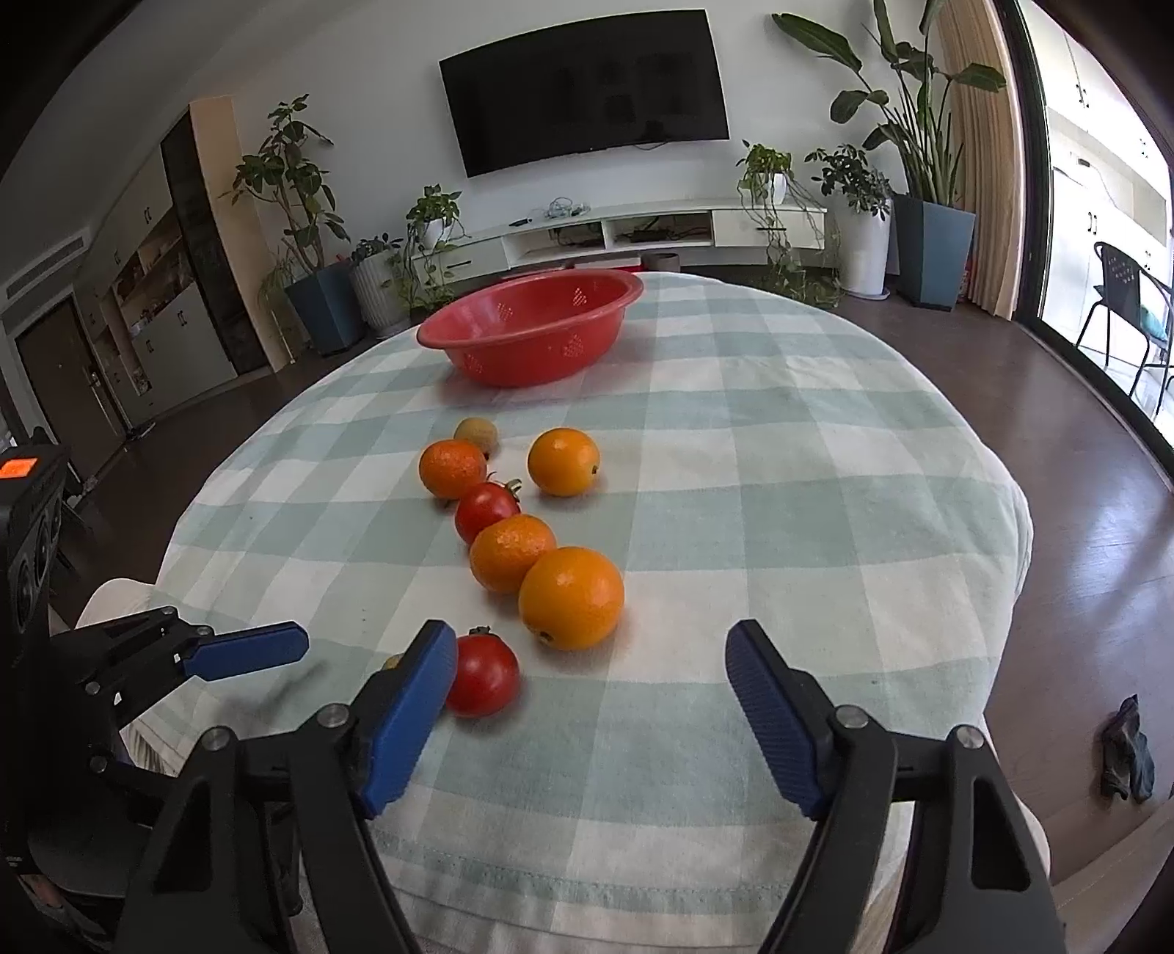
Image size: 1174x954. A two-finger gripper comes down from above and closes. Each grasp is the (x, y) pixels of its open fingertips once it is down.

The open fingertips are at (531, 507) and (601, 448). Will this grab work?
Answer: Yes

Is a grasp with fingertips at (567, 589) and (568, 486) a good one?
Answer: No

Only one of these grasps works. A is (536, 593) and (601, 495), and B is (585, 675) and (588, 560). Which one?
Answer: B

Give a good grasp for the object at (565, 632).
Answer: [[492, 612], [665, 611]]

